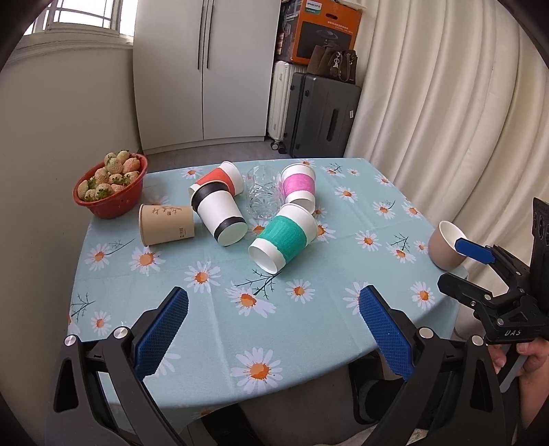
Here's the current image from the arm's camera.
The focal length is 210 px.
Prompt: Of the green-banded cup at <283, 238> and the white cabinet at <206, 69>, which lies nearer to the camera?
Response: the green-banded cup

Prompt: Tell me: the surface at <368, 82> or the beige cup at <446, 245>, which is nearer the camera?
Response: the beige cup at <446, 245>

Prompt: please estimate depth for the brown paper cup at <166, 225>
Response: roughly 29.4 cm

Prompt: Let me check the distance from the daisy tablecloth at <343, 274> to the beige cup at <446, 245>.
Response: roughly 22.5 cm

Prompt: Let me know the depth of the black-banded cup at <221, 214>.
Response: roughly 31.2 cm

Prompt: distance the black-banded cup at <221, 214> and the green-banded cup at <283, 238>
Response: roughly 10.1 cm

